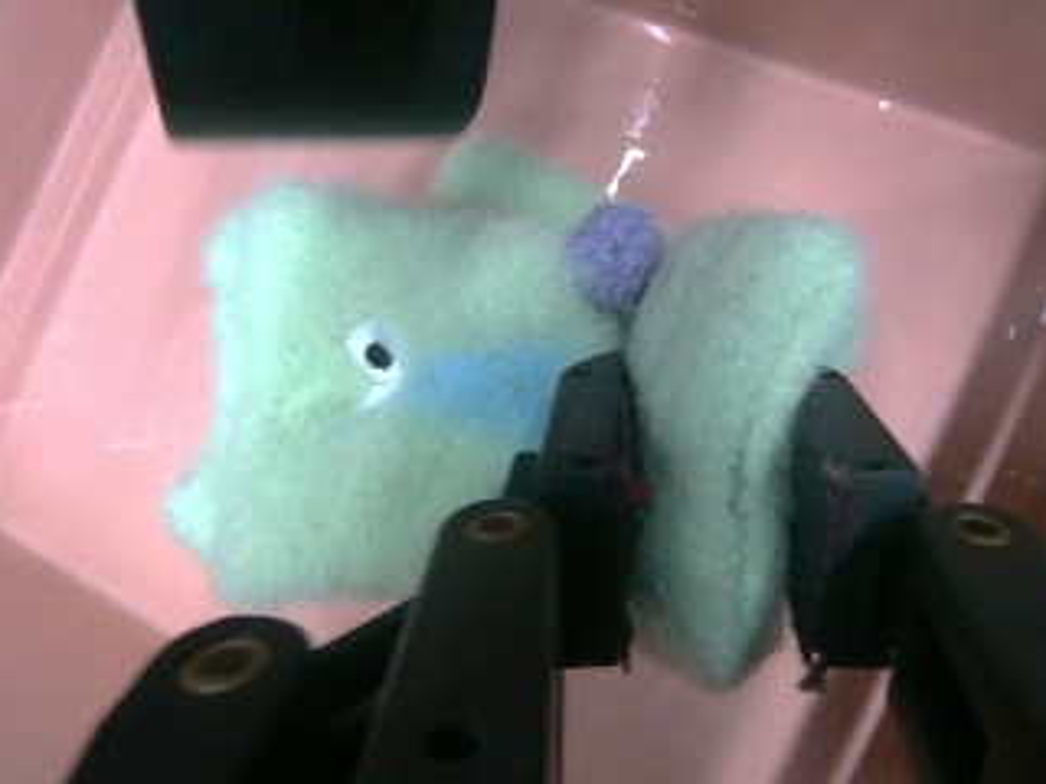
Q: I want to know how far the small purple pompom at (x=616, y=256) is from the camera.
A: 9.1 centimeters
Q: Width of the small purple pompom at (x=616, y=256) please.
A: 1.2 centimeters
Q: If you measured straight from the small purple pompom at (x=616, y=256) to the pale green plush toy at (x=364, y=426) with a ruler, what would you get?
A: 4.1 centimeters
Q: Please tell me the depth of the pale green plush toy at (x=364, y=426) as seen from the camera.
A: 9.6 centimeters
